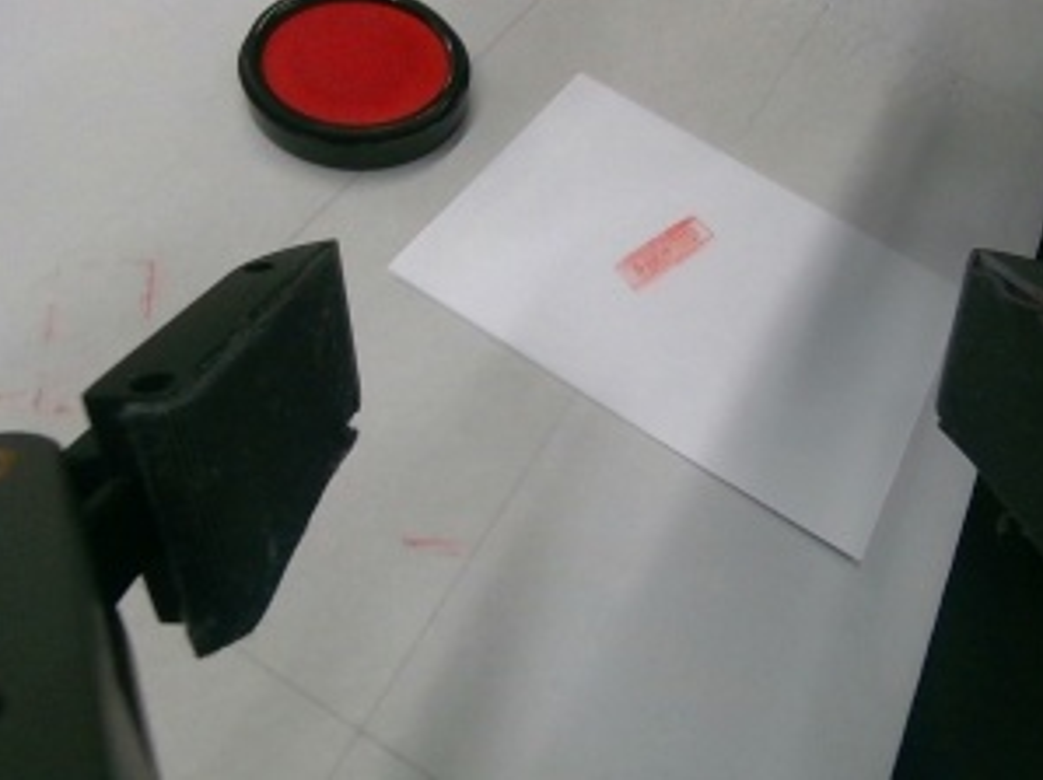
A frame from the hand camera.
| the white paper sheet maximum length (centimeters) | 15 |
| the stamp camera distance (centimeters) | 24 |
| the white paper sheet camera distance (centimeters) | 23 |
